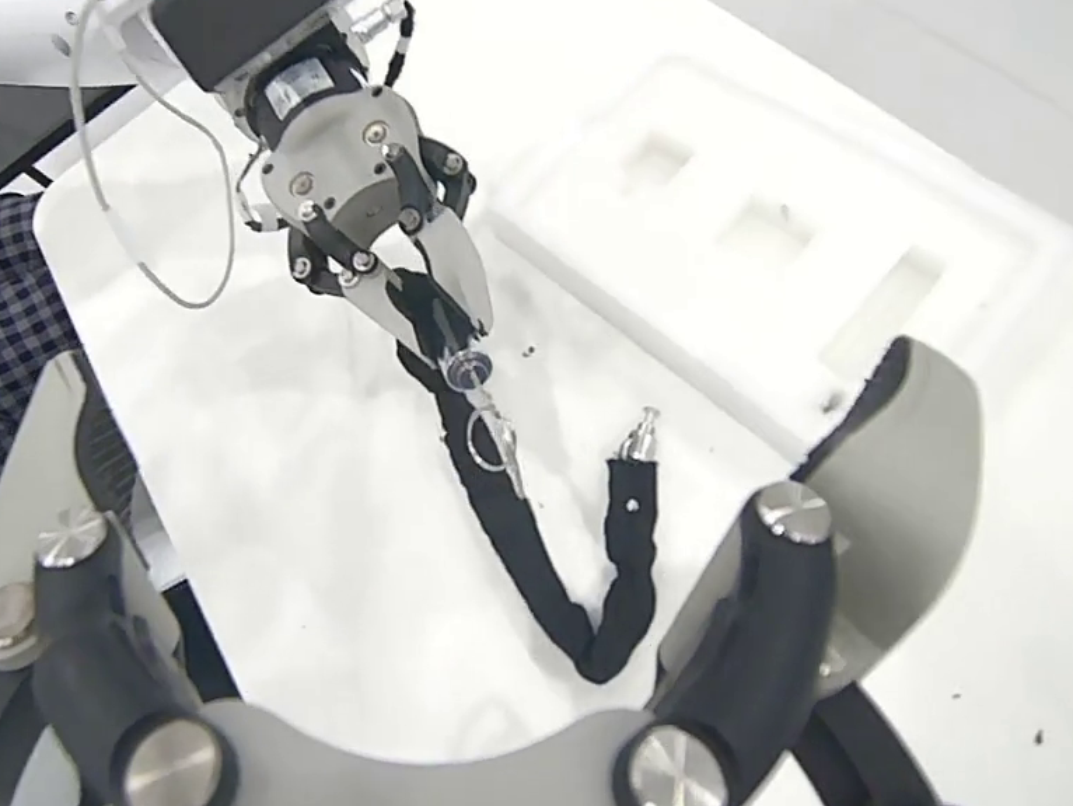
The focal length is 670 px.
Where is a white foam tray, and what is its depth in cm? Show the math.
Location: (755, 243)
Edge pixels: (573, 132), (1006, 388)
Size in pixels = sqrt((1006 - 573)**2 + (388 - 132)**2) = 503 px
Real size ~ 32.6 cm
Distance from the camera = focal length * real size / size in pixels = 670 * 32.6 / 503 = 43.4 cm
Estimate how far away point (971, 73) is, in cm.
108.7
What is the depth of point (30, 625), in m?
0.08
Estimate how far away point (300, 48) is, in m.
0.30
